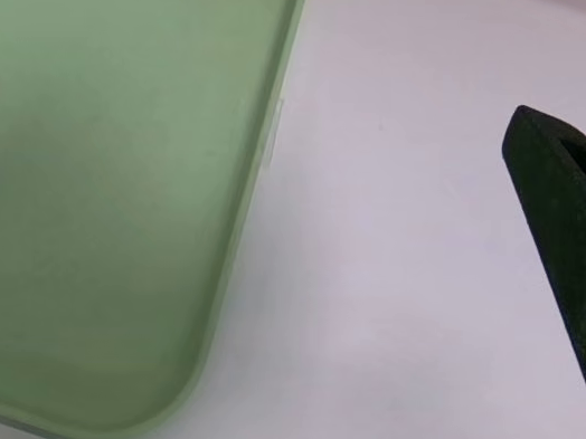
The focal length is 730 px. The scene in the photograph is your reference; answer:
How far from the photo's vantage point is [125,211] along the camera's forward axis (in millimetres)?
260

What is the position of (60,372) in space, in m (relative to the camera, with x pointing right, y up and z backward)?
(-0.078, -0.052, -0.239)

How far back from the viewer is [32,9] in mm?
279

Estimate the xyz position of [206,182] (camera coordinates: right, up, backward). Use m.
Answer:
(-0.033, 0.014, -0.269)

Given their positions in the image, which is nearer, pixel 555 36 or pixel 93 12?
pixel 93 12

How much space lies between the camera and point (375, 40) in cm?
30.1

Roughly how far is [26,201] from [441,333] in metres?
0.154

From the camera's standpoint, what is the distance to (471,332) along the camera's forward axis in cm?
26.9

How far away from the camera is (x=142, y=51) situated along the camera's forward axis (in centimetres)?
28.1

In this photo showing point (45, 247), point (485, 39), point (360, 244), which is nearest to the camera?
point (45, 247)

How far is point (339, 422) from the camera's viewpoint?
0.826 feet

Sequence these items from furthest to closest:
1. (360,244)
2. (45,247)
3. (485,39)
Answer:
(485,39) > (360,244) > (45,247)

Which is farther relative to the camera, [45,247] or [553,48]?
[553,48]

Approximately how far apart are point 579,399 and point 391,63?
0.138 metres

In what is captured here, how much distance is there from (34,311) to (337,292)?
0.106m

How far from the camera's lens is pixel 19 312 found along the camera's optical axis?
0.795 feet

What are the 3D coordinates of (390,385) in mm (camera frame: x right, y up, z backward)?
(31, -56, -259)

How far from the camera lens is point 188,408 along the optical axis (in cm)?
24.5

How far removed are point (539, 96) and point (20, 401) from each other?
0.227 m

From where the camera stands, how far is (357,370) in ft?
0.847

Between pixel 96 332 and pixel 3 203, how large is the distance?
59mm

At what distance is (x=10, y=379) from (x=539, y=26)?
0.818ft
